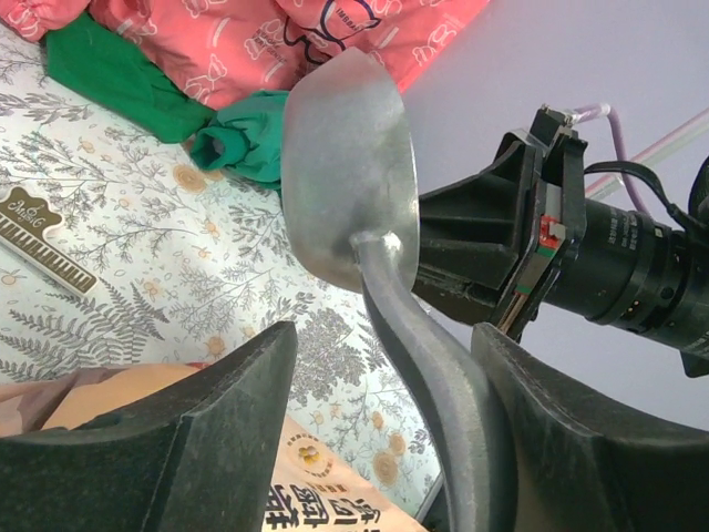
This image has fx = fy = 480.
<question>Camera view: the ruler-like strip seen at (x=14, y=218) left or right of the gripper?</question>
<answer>Left</answer>
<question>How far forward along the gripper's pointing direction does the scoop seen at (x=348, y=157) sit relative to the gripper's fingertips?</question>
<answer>About 3.8 centimeters</answer>
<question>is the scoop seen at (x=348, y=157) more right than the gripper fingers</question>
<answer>No</answer>
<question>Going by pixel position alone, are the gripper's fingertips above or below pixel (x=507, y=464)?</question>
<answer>Above</answer>
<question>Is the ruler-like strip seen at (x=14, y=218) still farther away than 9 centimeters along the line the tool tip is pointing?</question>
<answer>Yes</answer>
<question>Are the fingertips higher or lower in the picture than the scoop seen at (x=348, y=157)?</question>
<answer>Lower</answer>
